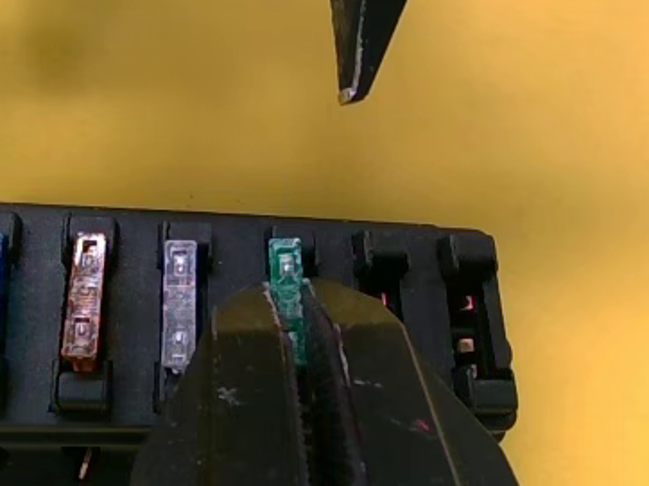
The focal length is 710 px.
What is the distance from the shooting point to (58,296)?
0.110 m

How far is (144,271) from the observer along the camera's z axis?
11.5cm

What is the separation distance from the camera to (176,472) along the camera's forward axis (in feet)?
0.201

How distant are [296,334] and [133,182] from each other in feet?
0.208

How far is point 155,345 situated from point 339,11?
0.215 ft

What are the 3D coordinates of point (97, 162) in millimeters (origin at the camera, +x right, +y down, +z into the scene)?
(-46, -16, 139)

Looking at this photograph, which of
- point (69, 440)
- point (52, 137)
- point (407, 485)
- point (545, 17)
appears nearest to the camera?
point (407, 485)

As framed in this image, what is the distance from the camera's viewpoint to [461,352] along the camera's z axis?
0.123 meters

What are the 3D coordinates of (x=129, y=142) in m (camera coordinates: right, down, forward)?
(-0.040, -0.021, 0.142)

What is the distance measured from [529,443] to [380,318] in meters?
0.075

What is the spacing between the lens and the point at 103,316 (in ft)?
0.355

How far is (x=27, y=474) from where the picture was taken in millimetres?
113

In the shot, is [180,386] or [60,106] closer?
[180,386]

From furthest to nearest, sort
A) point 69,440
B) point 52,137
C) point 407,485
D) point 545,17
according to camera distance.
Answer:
point 545,17 → point 52,137 → point 69,440 → point 407,485

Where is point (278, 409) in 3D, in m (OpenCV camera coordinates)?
(-0.004, 0.016, 0.066)

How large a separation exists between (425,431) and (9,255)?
7.4 centimetres

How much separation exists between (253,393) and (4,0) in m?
0.121

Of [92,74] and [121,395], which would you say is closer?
[121,395]

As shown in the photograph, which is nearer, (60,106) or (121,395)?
(121,395)

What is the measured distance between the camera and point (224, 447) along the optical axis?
0.062m

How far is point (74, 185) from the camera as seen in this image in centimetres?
13.5

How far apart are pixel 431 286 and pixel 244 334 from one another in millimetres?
56

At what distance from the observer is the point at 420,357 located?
0.246ft
